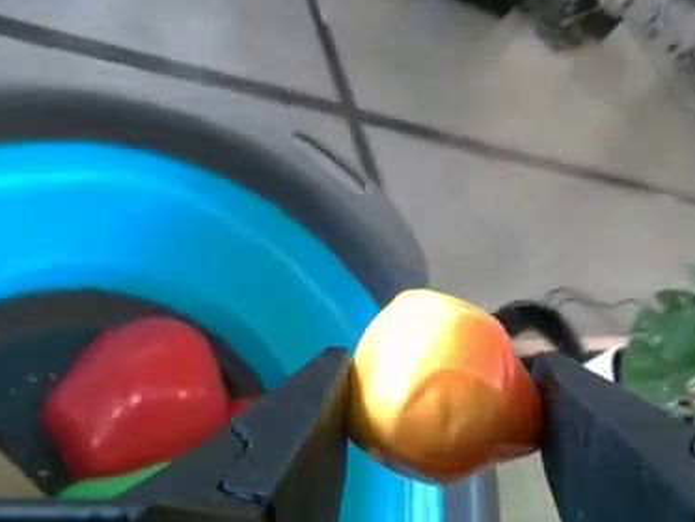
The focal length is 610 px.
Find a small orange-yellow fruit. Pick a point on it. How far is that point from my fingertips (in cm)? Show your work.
Where the fingertips would meet: pixel (439, 386), depth: about 11.0 cm
Small orange-yellow fruit: pixel (440, 388), depth: about 8.5 cm
Ahead = object depth - fingertip depth = 8.5 - 11.0 = -2.5 cm
Right of the fingertips: about -0.2 cm
Down from the fingertips: about -0.4 cm
Straight-line distance = sqrt(ahead^2 + right^2 + down^2) = sqrt((-2.5)^2 + (-0.2)^2 + (-0.4)^2) = 2.5 cm
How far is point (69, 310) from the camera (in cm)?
20.6
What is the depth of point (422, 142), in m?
2.44
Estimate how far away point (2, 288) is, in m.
0.19
